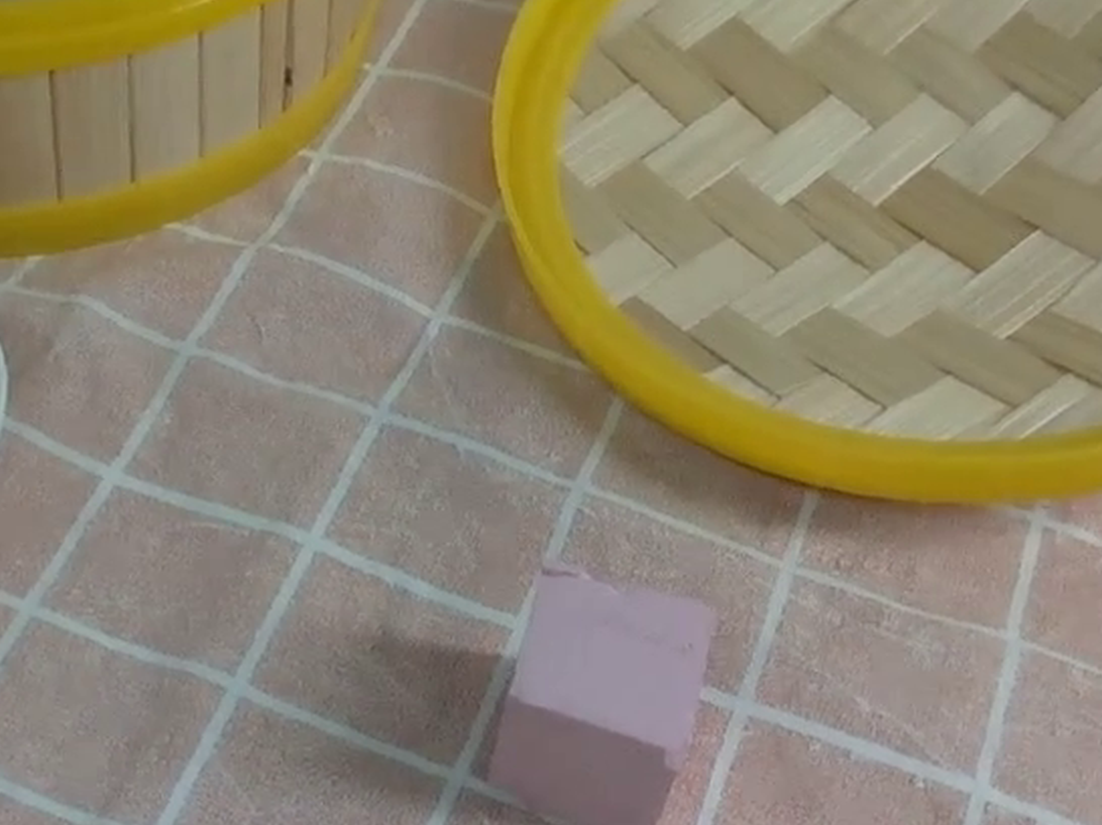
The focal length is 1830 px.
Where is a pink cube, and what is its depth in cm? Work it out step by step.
Position in the image: (618, 642)
Opposite edges: (567, 824), (634, 589)
Apparent size = sqrt((634 - 567)**2 + (824 - 589)**2) = 244 px
Physical size ~ 4.8 cm
Depth = focal length * physical size / apparent size = 1830 * 4.8 / 244 = 36.0 cm
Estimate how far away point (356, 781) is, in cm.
36.4
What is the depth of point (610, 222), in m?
0.458
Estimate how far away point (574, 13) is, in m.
0.487
